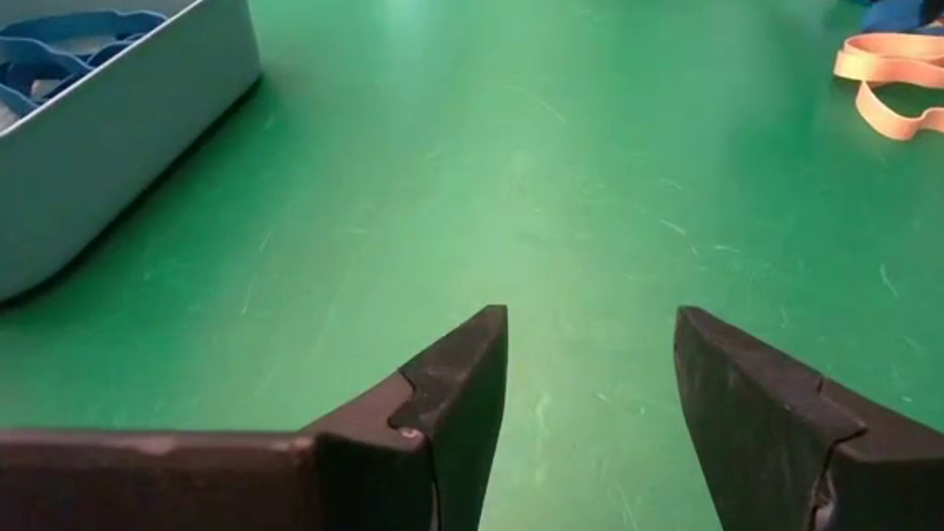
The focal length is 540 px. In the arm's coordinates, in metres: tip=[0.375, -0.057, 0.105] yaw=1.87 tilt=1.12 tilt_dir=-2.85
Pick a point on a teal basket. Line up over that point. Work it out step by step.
Teal basket: pixel (80, 155)
Where the gripper would land: (554, 518)
Offset right in the picture ~ -0.222 m
Offset up in the picture ~ 0.144 m
Picture right, in the arm's axes = (cos(yaw), sin(yaw)) = (cos(1.87), sin(1.87)) = (-0.295, 0.956)
Picture up, in the arm's axes = (-sin(yaw), cos(yaw)) = (-0.956, -0.295)
Move = offset right * picture right + offset up * picture up = -0.222 * (-0.295, 0.956) + 0.144 * (-0.956, -0.295) = (-0.072, -0.255) m
Target = tip + move = (0.375, -0.057) + (-0.072, -0.255) = (0.303, -0.312) m
Length of the move = sqrt((-0.072)**2 + (-0.255)**2) = 0.265 m
Already lined up (within 0.02 m)? 0.265 >= 0.02, so no
